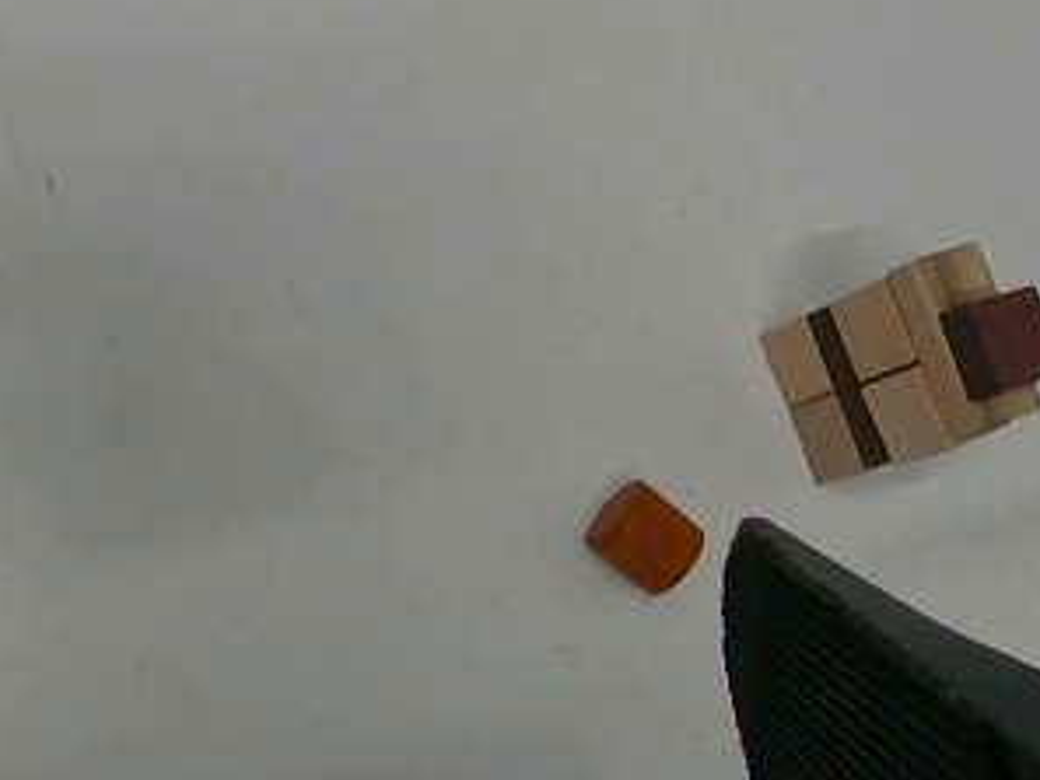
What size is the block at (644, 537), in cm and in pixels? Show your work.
Physical size ≈ 3.5 cm
Edges: (604, 504), (685, 571)
Size in the image = √((685 − 604)² + (571 − 504)²) = 105 px
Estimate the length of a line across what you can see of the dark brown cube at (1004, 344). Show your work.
Physical size ≈ 2.9 cm
Edges: (989, 300), (1018, 386)
Size in the image = √((1018 − 989)² + (386 − 300)²) = 91 px
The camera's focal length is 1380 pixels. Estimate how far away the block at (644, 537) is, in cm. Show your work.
Distance from the camera = focal length × physical size / size in the image = 1380 × 3.5 / 105 = 46.0 cm
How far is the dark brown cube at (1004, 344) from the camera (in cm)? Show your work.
Distance from the camera = focal length × physical size / size in the image = 1380 × 2.9 / 91 = 44.0 cm
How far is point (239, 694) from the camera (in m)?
0.435
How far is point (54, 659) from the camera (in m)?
0.421
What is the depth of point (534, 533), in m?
0.479
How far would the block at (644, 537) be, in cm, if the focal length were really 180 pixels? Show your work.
Distance from the camera = focal length × physical size / size in the image = 180 × 3.5 / 105 = 6.0 cm
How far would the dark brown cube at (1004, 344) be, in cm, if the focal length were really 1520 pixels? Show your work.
Distance from the camera = focal length × physical size / size in the image = 1520 × 2.9 / 91 = 48.4 cm
